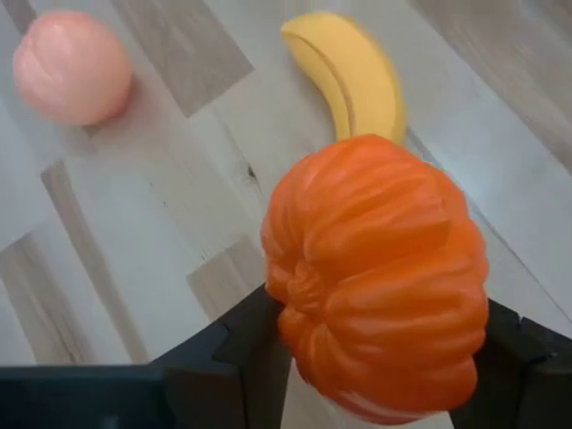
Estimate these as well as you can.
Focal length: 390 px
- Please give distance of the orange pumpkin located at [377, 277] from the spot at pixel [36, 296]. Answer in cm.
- approximately 21.1 cm
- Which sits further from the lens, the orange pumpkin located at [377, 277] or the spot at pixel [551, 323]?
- the spot at pixel [551, 323]
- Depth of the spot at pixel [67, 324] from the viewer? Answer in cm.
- approximately 20.7 cm
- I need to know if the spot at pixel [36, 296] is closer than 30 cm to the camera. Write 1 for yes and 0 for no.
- 1
